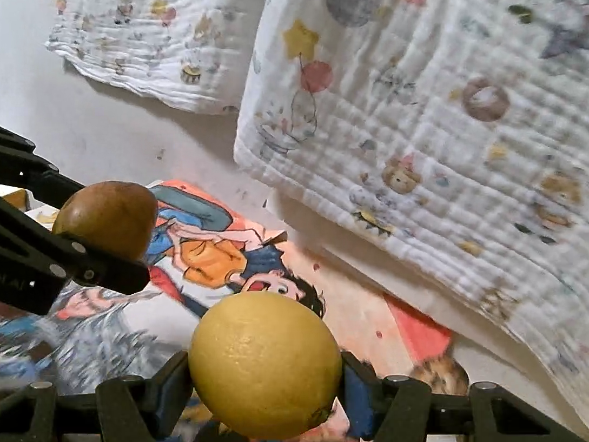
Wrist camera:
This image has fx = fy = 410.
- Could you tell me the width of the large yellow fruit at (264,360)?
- about 49 millimetres
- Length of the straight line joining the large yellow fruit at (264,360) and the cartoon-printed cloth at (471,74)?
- about 256 millimetres
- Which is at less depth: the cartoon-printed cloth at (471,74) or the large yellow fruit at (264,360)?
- the large yellow fruit
